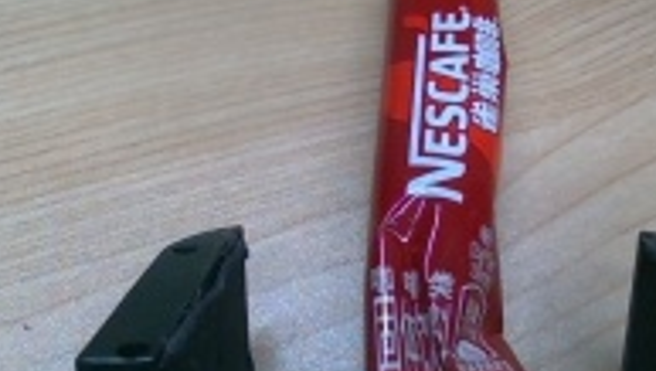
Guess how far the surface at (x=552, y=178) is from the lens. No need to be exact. around 0.12m
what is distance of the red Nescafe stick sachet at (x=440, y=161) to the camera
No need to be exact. around 0.11m
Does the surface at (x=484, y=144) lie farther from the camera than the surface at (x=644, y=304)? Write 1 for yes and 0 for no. 1
